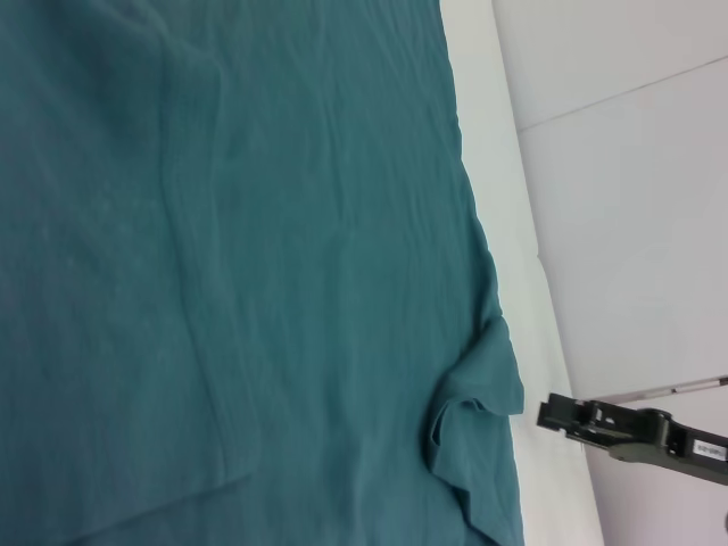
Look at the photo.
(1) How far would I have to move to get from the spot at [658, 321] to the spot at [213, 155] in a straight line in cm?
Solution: approx. 67.5 cm
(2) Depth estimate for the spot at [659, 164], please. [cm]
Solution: approx. 84.7 cm
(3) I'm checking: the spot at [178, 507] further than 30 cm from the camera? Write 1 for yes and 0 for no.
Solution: 0
